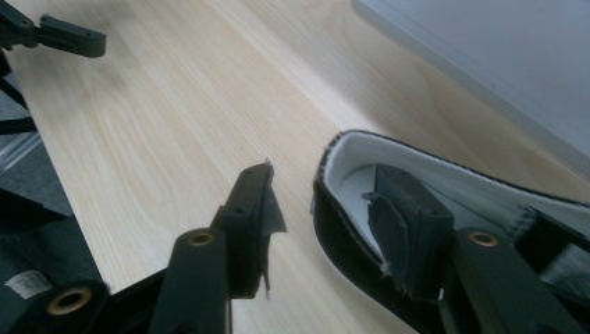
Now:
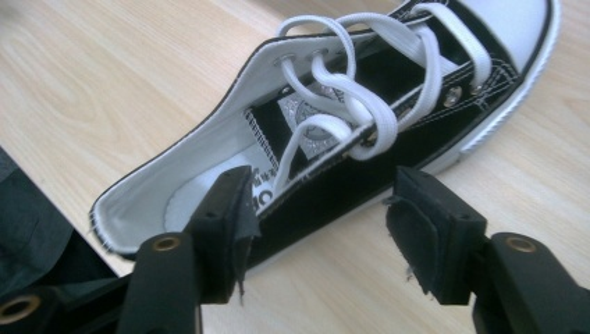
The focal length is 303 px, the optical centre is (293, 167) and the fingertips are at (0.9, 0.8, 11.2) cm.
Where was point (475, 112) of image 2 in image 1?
out of view
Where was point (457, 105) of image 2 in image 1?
out of view
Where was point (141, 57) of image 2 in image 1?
[237, 166]
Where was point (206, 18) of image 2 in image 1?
[318, 136]
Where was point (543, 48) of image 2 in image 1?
out of view
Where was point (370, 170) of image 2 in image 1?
out of view
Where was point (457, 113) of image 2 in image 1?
out of view
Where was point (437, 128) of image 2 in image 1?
out of view
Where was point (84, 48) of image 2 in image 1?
[179, 138]
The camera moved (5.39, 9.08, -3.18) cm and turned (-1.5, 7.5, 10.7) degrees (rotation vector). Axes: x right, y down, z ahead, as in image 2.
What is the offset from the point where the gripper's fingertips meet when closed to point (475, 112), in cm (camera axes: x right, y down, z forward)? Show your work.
In image 1: out of view, so can't triangulate
Depth ≈ 15.5 cm
Right of the camera = (x − centre x) × depth ÷ focal length = (475 − 293) × 15.5 ÷ 303 = 9.3 cm
Down from the camera = (y − centre y) × depth ÷ focal length = (112 − 167) × 15.5 ÷ 303 = -2.8 cm
From the fingertips = (right, down, depth) − fingertips = (9.3, -2.8, 15.5) − (0.9, 0.8, 11.2) = (8.4, -3.6, 4.3) cm
Between the fingers? no
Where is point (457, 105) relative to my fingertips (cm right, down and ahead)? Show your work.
In image 1: out of view, so can't triangulate
Depth ≈ 15.4 cm
Right of the camera = (x − centre x) × depth ÷ focal length = (457 − 293) × 15.4 ÷ 303 = 8.3 cm
Down from the camera = (y − centre y) × depth ÷ focal length = (105 − 167) × 15.4 ÷ 303 = -3.2 cm
From the fingertips = (right, down, depth) − fingertips = (8.3, -3.2, 15.4) − (0.9, 0.8, 11.2) = (7.4, -4.0, 4.2) cm
Between the fingers? no
